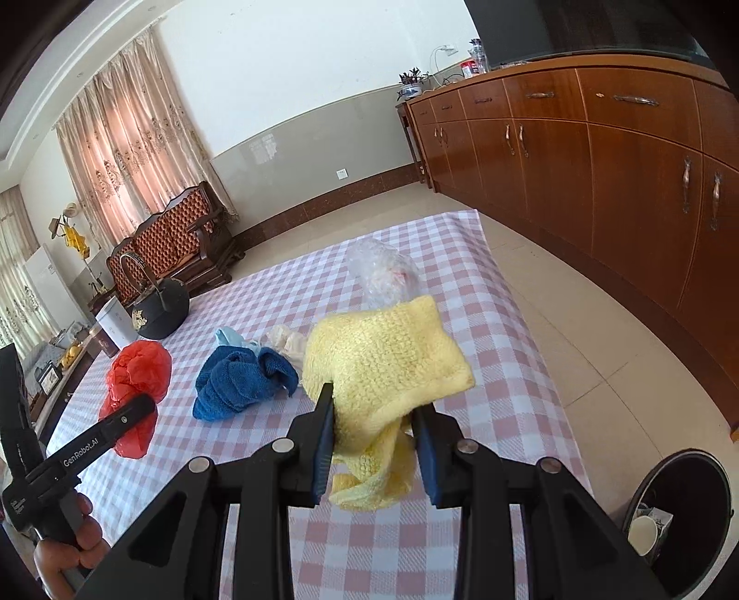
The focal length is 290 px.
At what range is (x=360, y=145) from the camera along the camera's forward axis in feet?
7.16

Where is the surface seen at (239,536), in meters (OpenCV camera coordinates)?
(-0.028, 0.047, 0.042)

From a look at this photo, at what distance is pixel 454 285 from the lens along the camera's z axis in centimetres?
27.2

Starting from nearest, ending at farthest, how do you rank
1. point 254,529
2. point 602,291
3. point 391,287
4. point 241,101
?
point 254,529, point 391,287, point 602,291, point 241,101

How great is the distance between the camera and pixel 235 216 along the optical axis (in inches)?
91.28

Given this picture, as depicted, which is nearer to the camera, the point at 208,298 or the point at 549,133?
the point at 208,298

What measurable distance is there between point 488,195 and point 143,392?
153.6 cm

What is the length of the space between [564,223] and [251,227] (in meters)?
2.52

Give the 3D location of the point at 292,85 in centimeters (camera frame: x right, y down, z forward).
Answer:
(-69.8, -201.5, 177.2)

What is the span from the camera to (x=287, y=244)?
7.096ft

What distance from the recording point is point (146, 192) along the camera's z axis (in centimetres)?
194.2

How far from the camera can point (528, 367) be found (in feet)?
0.60

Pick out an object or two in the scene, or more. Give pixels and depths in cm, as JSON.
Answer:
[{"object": "yellow cloth", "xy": [384, 365], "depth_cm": 10.0}, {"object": "blue towel", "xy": [240, 379], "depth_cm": 20.9}]

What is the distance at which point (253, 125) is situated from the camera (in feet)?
6.27

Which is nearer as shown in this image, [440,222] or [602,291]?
[440,222]

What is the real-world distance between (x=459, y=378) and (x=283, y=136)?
263.1 centimetres

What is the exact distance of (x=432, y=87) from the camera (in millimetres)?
1651

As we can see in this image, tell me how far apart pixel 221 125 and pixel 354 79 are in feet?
4.09
